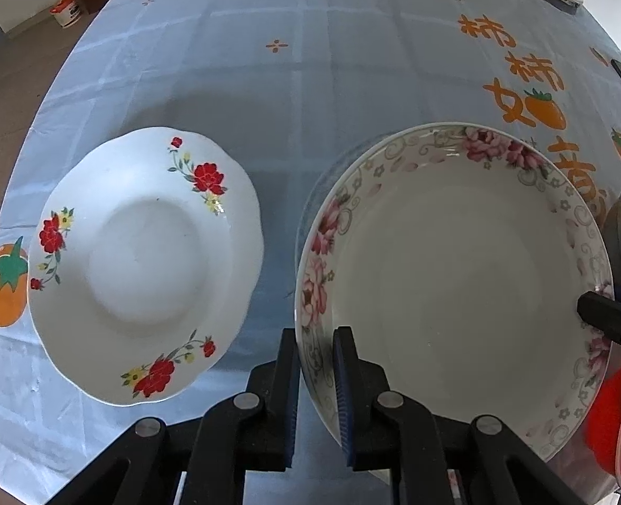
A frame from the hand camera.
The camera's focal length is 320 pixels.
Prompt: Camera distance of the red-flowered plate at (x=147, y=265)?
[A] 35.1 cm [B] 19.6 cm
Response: B

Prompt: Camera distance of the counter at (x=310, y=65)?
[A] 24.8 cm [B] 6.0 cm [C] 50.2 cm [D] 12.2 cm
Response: A

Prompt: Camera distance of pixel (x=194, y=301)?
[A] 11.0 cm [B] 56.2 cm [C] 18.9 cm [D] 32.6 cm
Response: C

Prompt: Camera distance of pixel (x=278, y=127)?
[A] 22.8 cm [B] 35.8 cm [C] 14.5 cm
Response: A

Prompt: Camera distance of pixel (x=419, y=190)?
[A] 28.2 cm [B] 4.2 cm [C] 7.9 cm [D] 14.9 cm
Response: D

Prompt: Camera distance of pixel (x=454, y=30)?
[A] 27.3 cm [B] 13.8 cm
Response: A

